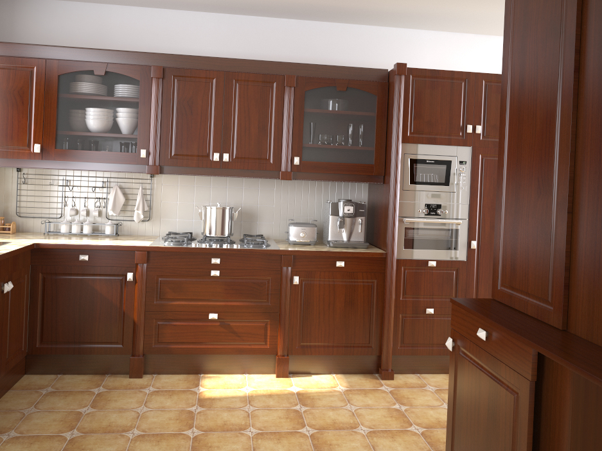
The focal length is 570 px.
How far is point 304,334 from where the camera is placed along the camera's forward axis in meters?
3.71

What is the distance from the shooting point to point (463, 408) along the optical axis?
2239 millimetres

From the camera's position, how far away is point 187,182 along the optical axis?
4.10 m

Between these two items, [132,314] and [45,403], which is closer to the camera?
[45,403]

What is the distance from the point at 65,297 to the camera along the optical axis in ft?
11.5

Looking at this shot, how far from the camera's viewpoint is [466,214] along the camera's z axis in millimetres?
3788

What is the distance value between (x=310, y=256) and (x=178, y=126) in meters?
1.19

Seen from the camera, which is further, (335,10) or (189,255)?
(335,10)

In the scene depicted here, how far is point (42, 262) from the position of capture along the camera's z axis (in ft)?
11.4

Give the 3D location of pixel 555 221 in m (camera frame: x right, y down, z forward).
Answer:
(0.87, -0.02, 1.93)

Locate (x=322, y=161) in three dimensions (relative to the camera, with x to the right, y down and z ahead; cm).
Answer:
(15, -43, 375)

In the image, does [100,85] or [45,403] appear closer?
[45,403]

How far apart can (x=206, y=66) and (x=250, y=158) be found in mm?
663

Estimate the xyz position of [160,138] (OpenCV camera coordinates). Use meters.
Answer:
(-0.90, -0.56, 3.60)

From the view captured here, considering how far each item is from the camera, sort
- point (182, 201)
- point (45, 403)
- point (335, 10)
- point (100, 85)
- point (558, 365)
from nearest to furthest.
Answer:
1. point (558, 365)
2. point (45, 403)
3. point (100, 85)
4. point (335, 10)
5. point (182, 201)

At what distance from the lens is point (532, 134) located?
81.4 inches

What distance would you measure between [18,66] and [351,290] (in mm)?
2524

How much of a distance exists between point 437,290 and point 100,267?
84.9 inches

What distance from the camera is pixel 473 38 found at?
4283 millimetres

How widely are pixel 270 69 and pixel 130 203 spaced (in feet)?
4.57

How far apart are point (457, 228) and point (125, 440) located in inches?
92.7

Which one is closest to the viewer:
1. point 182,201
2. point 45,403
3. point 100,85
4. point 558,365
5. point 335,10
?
point 558,365

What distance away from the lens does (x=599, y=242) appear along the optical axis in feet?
5.67
